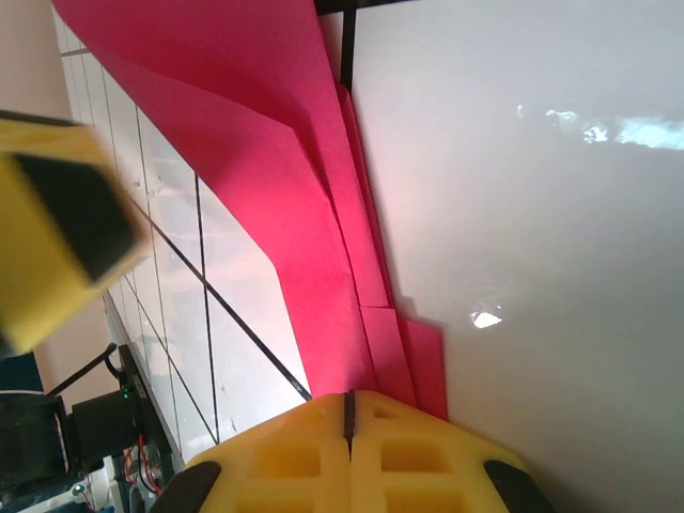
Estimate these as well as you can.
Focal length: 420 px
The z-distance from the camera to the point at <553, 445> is 0.060m.
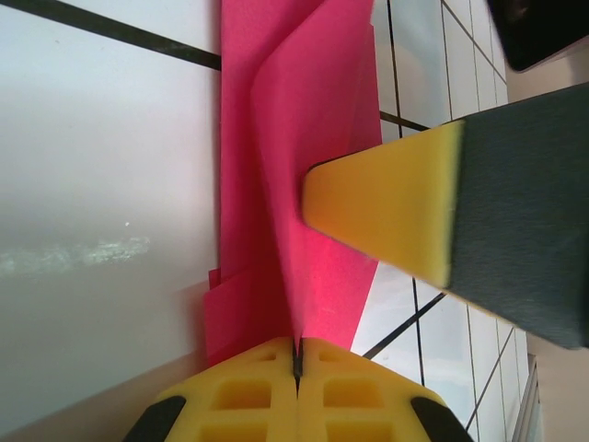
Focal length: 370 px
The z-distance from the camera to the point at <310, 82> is 0.106m.
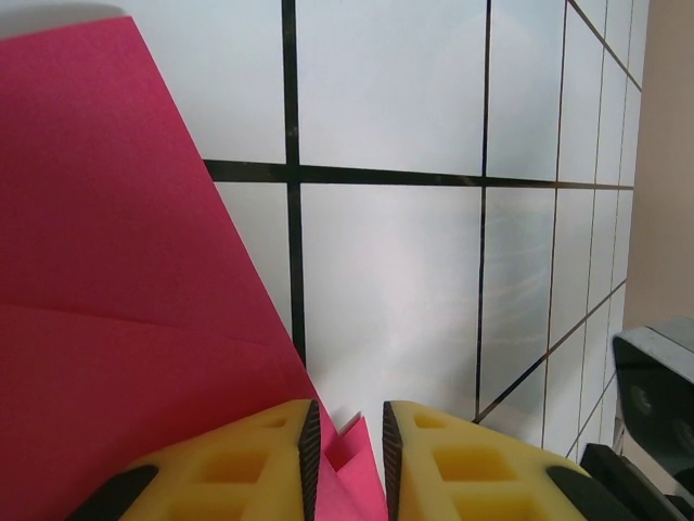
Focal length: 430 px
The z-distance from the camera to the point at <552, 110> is 0.226m.
